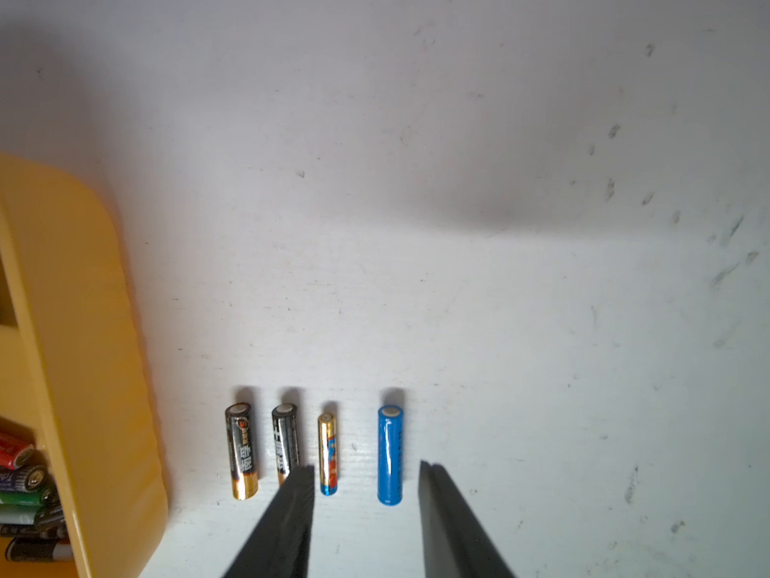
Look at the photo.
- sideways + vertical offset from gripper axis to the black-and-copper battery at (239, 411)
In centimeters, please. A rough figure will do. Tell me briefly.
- You'd move 7 centimetres to the left and 5 centimetres down.
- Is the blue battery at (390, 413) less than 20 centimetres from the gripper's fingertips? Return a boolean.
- true
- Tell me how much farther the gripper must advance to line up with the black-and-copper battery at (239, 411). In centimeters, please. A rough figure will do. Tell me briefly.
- That'd be 7 centimetres.
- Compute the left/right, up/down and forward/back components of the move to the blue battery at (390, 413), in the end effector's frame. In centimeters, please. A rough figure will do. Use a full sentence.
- Shift 1 centimetre to the right, 4 centimetres down and 7 centimetres forward.
